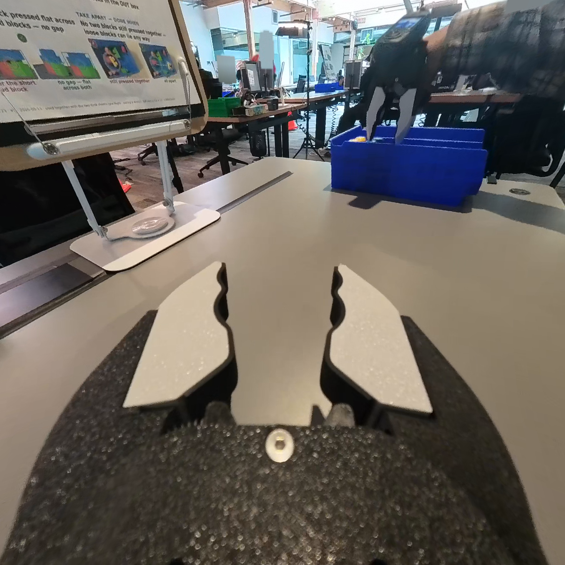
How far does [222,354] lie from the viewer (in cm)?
7.3

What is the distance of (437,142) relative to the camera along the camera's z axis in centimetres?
56.4

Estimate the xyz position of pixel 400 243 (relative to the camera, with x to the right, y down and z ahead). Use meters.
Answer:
(0.185, -0.062, 0.373)

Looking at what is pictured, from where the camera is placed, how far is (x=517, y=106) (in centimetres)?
128.6

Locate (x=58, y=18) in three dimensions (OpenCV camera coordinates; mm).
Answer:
(-242, -284, 256)

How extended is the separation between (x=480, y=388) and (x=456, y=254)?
0.21m

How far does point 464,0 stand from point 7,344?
3112 mm

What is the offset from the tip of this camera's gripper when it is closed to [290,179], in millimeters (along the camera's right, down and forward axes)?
(23, -264, 489)

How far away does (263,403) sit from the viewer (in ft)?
0.64

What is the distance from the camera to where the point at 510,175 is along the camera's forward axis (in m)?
2.40

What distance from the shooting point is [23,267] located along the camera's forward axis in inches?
14.34

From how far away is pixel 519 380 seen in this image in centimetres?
20.2

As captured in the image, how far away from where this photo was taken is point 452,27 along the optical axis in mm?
370

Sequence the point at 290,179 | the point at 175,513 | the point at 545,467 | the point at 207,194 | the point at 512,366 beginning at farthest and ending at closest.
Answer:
1. the point at 290,179
2. the point at 207,194
3. the point at 512,366
4. the point at 545,467
5. the point at 175,513

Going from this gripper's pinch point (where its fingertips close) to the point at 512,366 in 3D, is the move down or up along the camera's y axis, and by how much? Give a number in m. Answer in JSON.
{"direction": "down", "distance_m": 0.084}

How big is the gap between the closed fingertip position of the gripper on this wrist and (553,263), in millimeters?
406

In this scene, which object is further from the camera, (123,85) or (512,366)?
(123,85)

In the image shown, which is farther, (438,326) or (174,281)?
(174,281)

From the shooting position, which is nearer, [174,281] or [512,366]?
[512,366]

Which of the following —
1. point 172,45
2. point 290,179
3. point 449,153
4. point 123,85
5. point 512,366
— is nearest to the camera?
point 512,366

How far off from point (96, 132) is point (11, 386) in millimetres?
300

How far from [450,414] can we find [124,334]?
0.29 metres

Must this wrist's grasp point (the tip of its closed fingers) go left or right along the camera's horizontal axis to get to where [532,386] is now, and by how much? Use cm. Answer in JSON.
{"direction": "right", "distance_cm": 20.8}

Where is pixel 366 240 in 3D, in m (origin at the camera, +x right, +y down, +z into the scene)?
(0.136, -0.067, 0.384)

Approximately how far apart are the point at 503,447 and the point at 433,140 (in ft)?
2.32

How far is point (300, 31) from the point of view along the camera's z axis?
2375mm

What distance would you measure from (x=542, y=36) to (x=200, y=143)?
321.5 centimetres
